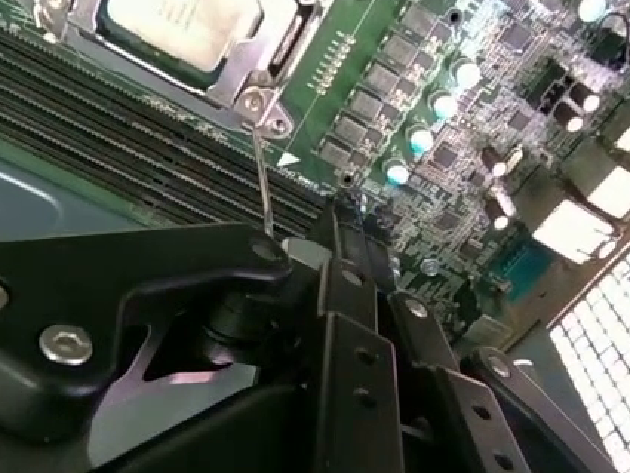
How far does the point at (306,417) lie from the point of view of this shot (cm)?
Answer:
The point at (306,417) sits about 7.8 centimetres away.
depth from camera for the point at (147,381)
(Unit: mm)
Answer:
That's 98 millimetres.
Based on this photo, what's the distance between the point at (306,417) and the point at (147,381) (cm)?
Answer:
3.4 centimetres or so.
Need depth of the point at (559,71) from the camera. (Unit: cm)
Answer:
Estimated at 20.3 centimetres.
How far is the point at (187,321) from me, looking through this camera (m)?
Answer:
Close to 0.105 metres.
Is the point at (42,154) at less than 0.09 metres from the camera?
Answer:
Nope.
